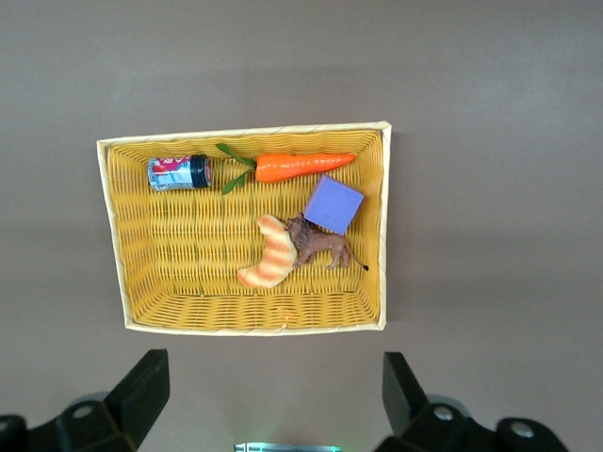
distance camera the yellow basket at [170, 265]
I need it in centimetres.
57.6 cm.

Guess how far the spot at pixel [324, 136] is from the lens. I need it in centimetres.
48.1 cm.

